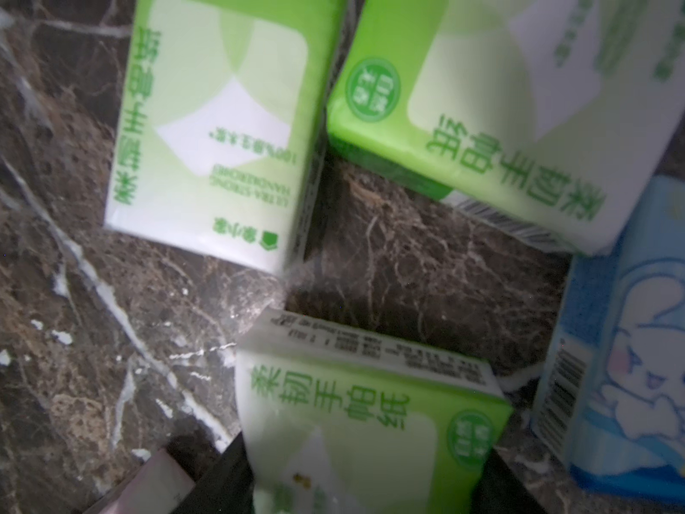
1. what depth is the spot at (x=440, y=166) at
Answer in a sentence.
The spot at (x=440, y=166) appears at a camera distance of 2.6 in.
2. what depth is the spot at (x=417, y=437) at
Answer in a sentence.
The spot at (x=417, y=437) appears at a camera distance of 2.5 in.
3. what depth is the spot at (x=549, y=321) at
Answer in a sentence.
The spot at (x=549, y=321) appears at a camera distance of 3.6 in.
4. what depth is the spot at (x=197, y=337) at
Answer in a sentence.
The spot at (x=197, y=337) appears at a camera distance of 4.4 in.
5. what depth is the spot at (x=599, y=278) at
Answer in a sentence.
The spot at (x=599, y=278) appears at a camera distance of 2.8 in.
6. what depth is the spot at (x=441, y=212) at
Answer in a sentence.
The spot at (x=441, y=212) appears at a camera distance of 3.6 in.
